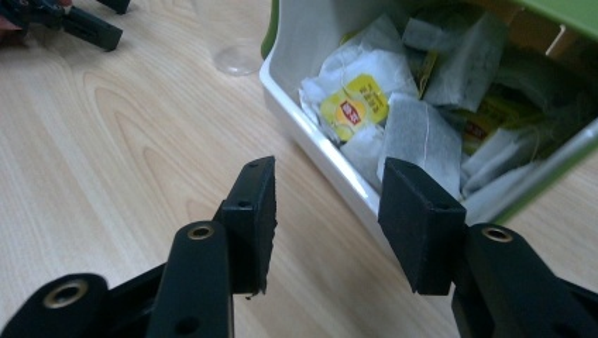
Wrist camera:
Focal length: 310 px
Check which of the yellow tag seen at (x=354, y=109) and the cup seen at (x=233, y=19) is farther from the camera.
the cup

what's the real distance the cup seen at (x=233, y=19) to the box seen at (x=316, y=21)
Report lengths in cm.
about 8.5 cm

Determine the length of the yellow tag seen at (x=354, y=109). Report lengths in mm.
about 32 mm

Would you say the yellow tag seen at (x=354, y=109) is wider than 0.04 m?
no

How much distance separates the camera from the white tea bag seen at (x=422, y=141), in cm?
about 14.9 cm

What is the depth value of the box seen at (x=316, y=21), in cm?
about 16.7 cm

